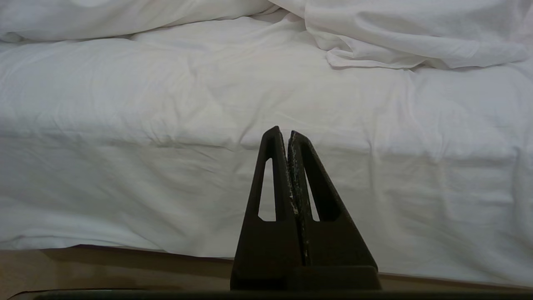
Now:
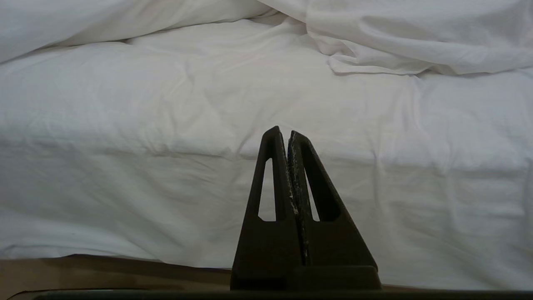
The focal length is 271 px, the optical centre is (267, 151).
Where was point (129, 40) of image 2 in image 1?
[133, 36]
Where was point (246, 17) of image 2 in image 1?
[247, 15]
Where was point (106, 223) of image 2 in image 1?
[110, 214]
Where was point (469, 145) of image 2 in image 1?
[461, 135]
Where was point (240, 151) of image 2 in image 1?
[241, 141]
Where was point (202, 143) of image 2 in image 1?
[205, 134]
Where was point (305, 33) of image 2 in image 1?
[303, 30]
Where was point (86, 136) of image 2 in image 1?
[93, 127]
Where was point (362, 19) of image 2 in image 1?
[358, 14]
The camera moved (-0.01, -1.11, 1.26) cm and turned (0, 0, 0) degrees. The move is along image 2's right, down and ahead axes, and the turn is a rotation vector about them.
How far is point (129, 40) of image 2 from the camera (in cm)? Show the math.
Same point in image 1: (133, 36)
Lens distortion: small
Corrected for the turn = (133, 36) rotated by (0, 0, 0) degrees = (133, 36)
Disparity in x = 133 - 129 = 4 px, too small to triangulate
Depth ~ 44.4 cm
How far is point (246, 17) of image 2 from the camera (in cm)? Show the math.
Same point in image 1: (247, 15)
Lens distortion: small
Corrected for the turn = (247, 15) rotated by (0, 0, 0) degrees = (247, 15)
Disparity in y = 15 - 17 = -2 px, too small to triangulate
Depth ~ 49.5 cm
